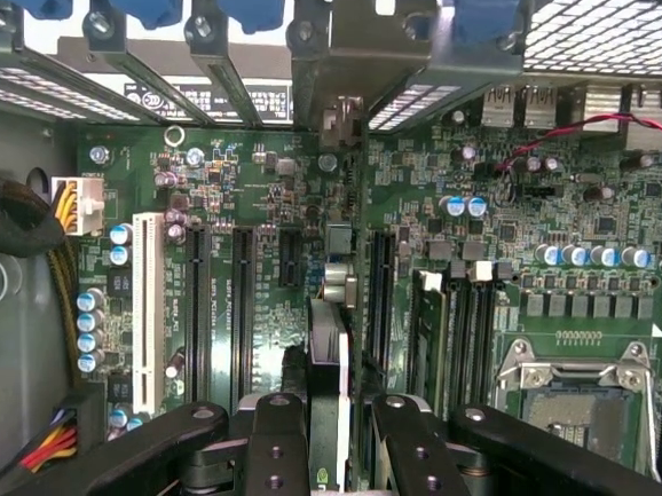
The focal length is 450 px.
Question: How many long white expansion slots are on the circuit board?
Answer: There is one long white expansion slot.

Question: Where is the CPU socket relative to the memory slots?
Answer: The CPU socket is to the right of the memory slots.

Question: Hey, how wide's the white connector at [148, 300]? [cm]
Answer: 1.4

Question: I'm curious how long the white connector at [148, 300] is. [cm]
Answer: 8.7

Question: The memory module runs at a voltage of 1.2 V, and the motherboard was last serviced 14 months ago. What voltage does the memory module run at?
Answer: 1.2 V

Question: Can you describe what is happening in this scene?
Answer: A black robotic gripper reaches into an open computer case with a green motherboard inside. The board has expansion slots, memory slots and a CPU socket. The metal back panel of the case runs along the top of the view.

